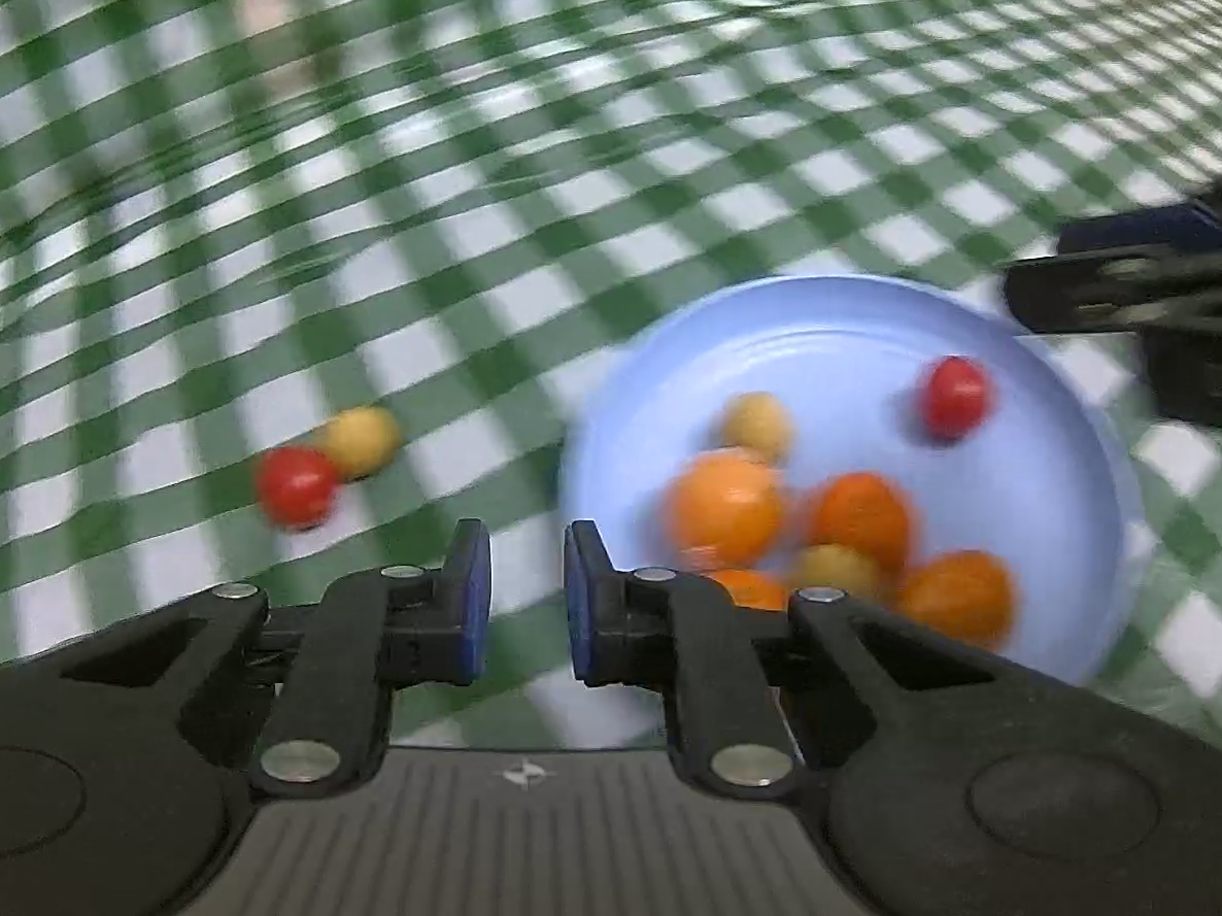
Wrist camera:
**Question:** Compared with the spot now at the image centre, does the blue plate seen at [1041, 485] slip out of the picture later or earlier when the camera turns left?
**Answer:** Earlier

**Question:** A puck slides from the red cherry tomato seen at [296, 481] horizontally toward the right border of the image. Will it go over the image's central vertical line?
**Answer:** Yes

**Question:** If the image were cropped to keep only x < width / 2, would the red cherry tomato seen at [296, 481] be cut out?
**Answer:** No

